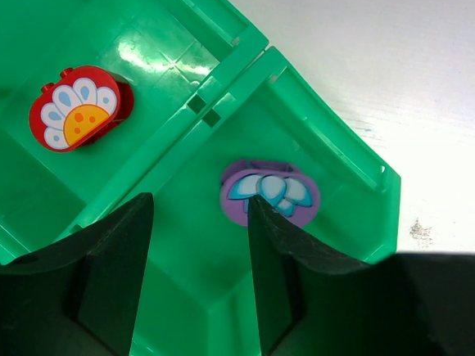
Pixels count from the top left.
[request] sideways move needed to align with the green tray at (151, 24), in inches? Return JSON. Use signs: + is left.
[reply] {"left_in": 1.4}
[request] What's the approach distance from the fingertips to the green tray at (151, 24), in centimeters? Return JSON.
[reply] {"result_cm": 12.8}
